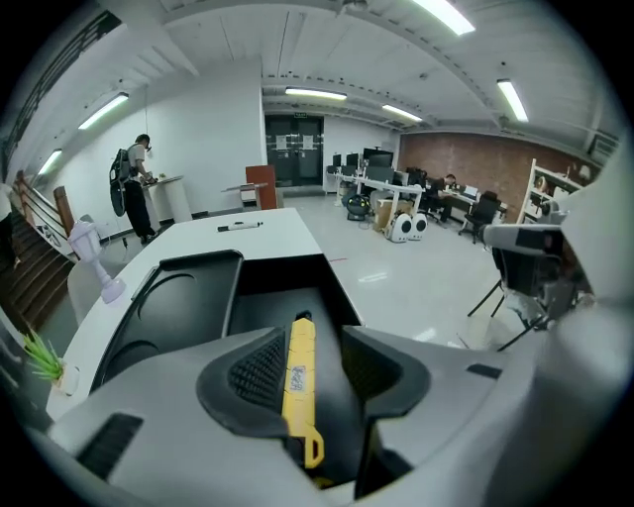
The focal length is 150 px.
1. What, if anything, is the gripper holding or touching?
The gripper appears to be holding a yellow utility knife with a white label between its black fingers.
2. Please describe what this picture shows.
The picture shows a wide-angle view from a gripper over a white table with an open black case, set in a bright office with a staircase, desks, computers and several people in the background.
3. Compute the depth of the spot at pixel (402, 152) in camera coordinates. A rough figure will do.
About 4.8 metres
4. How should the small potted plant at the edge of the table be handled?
It should be grasped gently by its pot and kept upright, without squeezing the leaves.
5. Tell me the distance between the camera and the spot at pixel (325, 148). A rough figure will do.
About 4.4 metres
